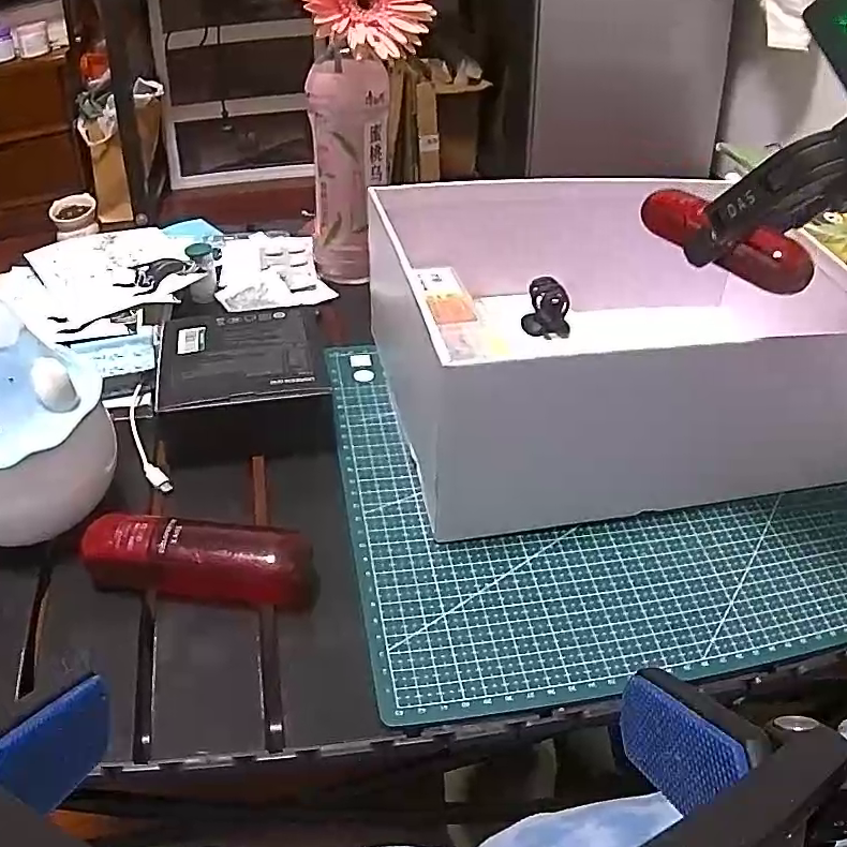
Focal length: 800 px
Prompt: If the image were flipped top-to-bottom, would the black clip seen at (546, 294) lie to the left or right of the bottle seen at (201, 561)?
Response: right

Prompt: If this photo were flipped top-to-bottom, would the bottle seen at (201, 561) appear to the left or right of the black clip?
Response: left

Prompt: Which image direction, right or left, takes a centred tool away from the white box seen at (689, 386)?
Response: left

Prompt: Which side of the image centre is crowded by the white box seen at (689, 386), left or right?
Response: right

